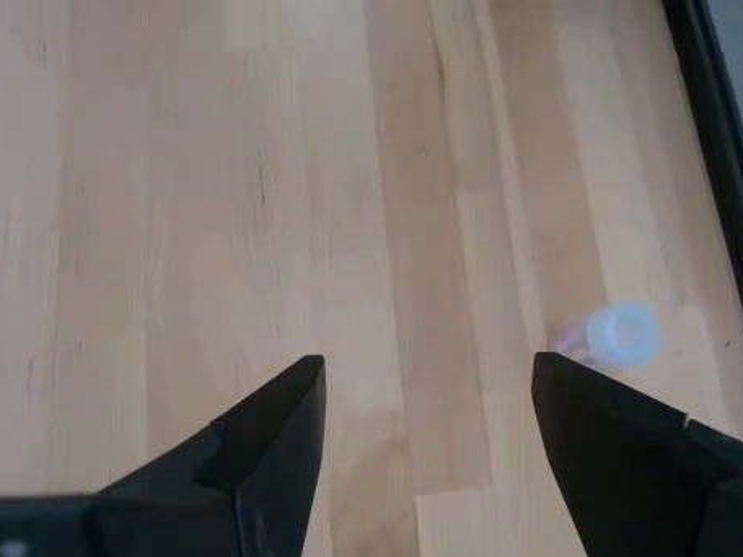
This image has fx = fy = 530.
Measured at the fingertips, my distance to the translucent bottle at <611, 341> is 19.8 centimetres.
